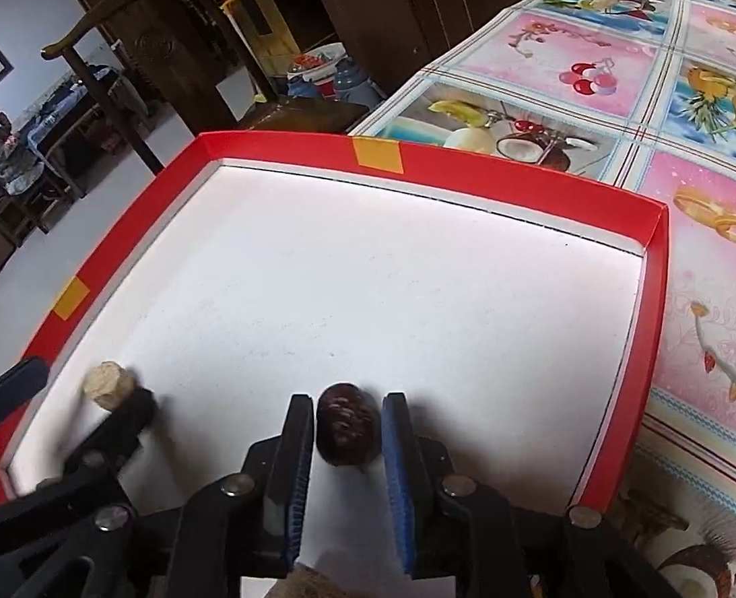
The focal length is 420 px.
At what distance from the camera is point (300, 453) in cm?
9.0

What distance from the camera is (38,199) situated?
2706 millimetres

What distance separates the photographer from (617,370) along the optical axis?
0.376ft

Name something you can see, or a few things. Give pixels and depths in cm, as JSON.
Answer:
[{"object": "red-rimmed white tray", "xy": [483, 169], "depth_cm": 15.2}, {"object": "dark brown wrinkled fruit", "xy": [345, 421], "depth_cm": 11.8}]

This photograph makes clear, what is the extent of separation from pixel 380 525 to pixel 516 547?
0.062 m

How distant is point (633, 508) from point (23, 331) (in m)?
2.876

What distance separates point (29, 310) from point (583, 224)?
9.768ft

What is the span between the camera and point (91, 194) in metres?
2.709

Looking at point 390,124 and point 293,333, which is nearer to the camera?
point 293,333

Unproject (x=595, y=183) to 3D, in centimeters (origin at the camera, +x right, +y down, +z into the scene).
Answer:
(8.0, -4.0, 12.5)

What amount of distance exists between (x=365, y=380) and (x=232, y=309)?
7.3 centimetres

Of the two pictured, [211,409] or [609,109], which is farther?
[609,109]

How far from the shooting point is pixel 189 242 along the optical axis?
0.710 ft

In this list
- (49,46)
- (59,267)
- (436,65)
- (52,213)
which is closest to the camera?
(436,65)

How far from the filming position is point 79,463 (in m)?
0.102

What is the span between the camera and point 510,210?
156 mm

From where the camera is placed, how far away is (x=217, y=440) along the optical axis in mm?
142

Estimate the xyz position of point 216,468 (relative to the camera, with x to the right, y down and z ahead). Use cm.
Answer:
(-5.5, 6.2, 13.6)
